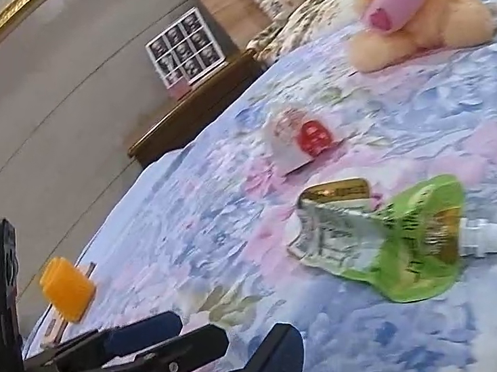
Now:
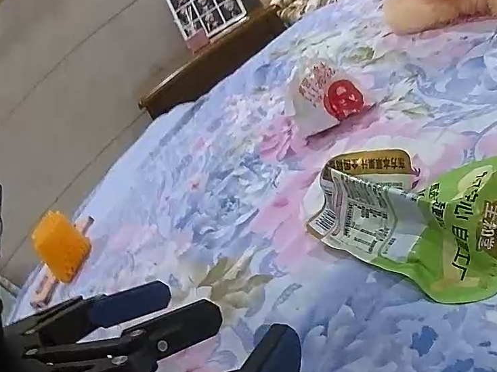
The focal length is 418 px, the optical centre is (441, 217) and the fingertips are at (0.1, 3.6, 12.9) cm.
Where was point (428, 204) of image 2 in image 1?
[380, 221]
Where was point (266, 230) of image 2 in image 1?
[254, 258]
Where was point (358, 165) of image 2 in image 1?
[326, 194]
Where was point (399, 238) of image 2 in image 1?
[363, 252]
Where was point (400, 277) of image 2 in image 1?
[365, 285]
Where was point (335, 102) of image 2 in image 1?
[308, 141]
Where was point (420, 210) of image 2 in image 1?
[376, 226]
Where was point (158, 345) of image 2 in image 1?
[169, 366]
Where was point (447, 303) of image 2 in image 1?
[404, 302]
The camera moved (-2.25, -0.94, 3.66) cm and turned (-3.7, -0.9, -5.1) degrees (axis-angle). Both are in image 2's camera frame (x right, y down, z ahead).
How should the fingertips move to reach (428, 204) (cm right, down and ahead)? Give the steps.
In image 1: (380, 221)
Lens distortion: small
Without the rotation = (380, 221) rotated by (3.7, 0.9, 5.1) degrees = (388, 189)
Disparity in x = 388 - 428 = -40 px
Pixels from centre = 388 - 441 = -53 px
Depth = (focal length × move right - pixels from centre × move ahead) / disparity = (418 × (-2.25) - (-53) × 3.66) / (-40) = (-940.5 - (-193.98)) / (-40) = -746.52 / (-40) = 18.7 cm
Right of the camera = (x - centre x) × depth / focal length = (428 - 441) × 18.7 / 418 = -0.6 cm
Down from the camera = (y - centre y) × depth / focal length = (204 - 217) × 18.7 / 418 = -0.6 cm
From the fingertips = (right, down, depth) - fingertips = (-0.6, -0.6, 18.7) - (0.1, 3.6, 12.9) = (-0.7, -4.2, 5.8) cm
Would closing now pinch that exact spot? no
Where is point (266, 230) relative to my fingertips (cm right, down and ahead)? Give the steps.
In image 1: (254, 258)
Lens distortion: too large to triangulate
Depth by eye ≈ 27.4 cm
Right of the camera ≈ -12.2 cm
Down from the camera ≈ 0.9 cm
From the fingertips = (right, down, depth) - fingertips = (-12.2, 0.9, 27.4) - (0.1, 3.6, 12.9) = (-12.3, -2.7, 14.5) cm
Would closing now pinch that exact spot? no
